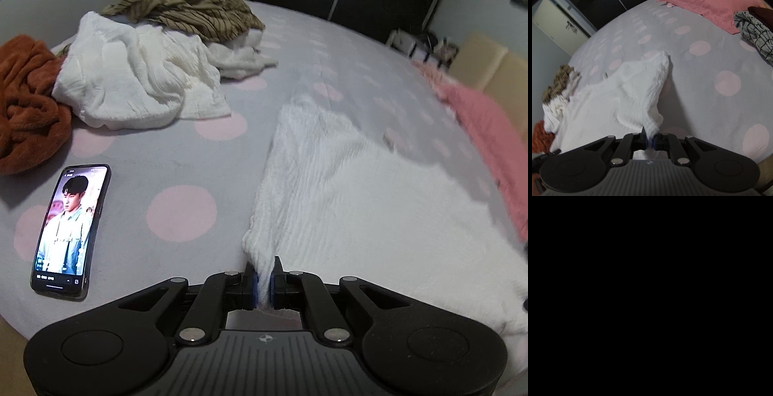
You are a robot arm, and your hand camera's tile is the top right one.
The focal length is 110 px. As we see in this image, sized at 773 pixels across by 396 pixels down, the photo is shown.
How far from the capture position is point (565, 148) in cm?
37.2

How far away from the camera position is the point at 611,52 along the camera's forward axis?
55.1 cm

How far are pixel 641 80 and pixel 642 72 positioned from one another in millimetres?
33

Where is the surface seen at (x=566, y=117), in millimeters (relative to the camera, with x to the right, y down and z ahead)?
(-419, 77, 444)

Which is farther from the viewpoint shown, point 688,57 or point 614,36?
point 614,36

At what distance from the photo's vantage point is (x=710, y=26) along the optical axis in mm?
315

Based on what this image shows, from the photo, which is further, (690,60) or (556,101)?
(556,101)

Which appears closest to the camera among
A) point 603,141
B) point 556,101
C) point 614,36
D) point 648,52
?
point 603,141

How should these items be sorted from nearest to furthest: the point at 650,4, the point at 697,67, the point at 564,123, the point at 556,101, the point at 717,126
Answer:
the point at 717,126 → the point at 697,67 → the point at 564,123 → the point at 556,101 → the point at 650,4

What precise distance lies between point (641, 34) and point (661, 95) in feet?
1.30

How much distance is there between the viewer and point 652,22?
0.52m

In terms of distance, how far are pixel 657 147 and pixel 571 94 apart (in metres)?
0.66

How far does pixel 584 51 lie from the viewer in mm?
959

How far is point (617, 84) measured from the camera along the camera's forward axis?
347 millimetres

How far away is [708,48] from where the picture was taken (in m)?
0.27

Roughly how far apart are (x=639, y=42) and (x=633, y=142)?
1.566ft

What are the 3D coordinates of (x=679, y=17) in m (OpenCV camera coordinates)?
(0.144, -0.418, 0.433)

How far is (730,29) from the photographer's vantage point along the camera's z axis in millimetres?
259

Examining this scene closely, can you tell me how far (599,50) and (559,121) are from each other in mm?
542

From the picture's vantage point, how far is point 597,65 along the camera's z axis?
0.56m

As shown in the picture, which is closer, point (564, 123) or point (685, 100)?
point (685, 100)

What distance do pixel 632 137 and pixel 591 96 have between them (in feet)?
1.21

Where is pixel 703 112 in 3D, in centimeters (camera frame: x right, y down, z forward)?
(10.8, 2.2, 21.2)
